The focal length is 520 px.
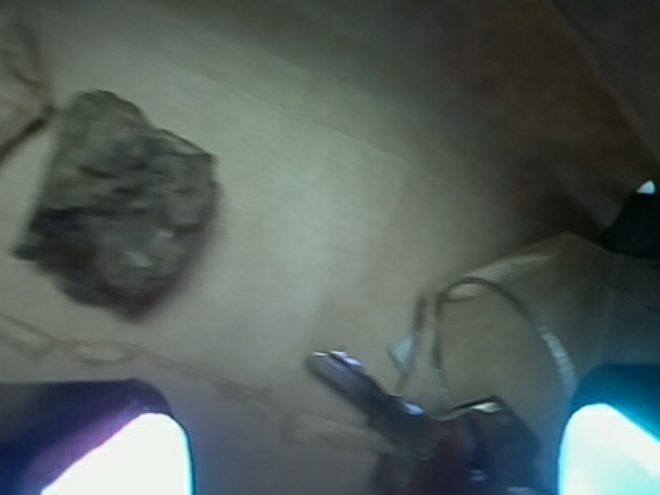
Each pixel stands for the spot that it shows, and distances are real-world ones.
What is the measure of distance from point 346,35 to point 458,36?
0.082 feet

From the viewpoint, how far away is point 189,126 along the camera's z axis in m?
0.111

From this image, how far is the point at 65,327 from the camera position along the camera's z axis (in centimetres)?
10.1

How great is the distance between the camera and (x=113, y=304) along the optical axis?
105 mm

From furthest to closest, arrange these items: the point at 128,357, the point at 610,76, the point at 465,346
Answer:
1. the point at 465,346
2. the point at 128,357
3. the point at 610,76

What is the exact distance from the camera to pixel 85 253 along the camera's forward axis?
0.086m

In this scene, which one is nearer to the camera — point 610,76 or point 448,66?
point 610,76

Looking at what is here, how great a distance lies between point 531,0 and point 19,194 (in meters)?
0.104

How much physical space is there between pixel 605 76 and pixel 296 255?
71 mm

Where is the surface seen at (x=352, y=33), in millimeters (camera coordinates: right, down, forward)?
(5, -48, 114)

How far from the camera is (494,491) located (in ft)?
0.389

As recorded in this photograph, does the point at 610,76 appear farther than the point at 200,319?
No

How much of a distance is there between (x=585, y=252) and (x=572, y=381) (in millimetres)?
34

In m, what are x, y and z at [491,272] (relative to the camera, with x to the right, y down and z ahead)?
(0.040, 0.006, 0.127)

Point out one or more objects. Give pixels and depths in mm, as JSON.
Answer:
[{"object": "silver keys", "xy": [440, 478], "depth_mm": 114}, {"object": "brown lumpy rock", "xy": [118, 198], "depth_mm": 83}]

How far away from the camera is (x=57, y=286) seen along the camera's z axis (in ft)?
0.331

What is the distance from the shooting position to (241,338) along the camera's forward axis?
0.367 ft

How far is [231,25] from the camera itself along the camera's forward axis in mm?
112
